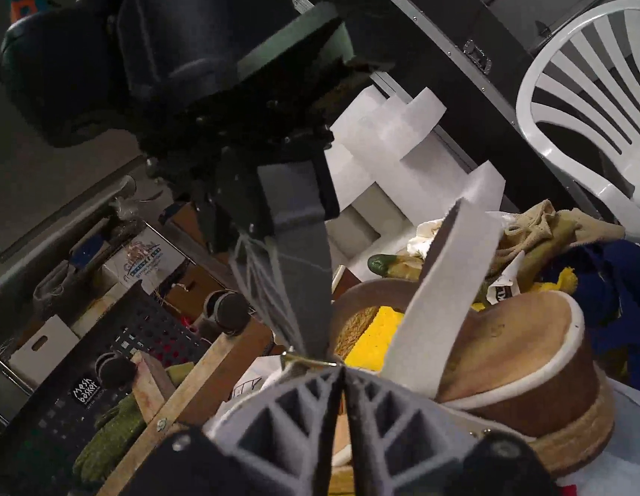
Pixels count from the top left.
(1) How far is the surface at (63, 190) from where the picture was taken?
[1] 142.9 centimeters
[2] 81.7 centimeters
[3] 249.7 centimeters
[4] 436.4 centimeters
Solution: [3] 249.7 centimeters
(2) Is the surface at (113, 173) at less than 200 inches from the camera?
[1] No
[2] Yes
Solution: [2] Yes
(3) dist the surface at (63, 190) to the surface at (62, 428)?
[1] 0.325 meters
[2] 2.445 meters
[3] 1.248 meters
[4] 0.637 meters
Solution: [2] 2.445 meters
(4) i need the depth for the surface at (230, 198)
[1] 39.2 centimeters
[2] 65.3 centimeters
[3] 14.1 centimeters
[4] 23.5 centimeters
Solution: [3] 14.1 centimeters
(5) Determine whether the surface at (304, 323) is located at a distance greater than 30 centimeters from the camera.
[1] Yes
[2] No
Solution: [2] No
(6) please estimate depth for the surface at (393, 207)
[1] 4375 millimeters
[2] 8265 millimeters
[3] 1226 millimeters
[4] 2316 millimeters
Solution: [3] 1226 millimeters
